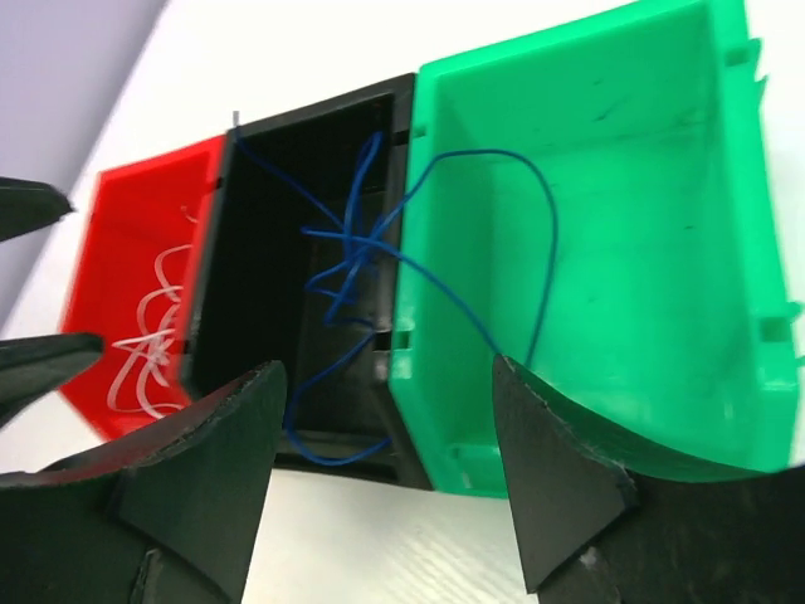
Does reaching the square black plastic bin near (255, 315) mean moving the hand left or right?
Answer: left
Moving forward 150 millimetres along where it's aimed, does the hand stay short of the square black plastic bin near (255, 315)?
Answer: nope
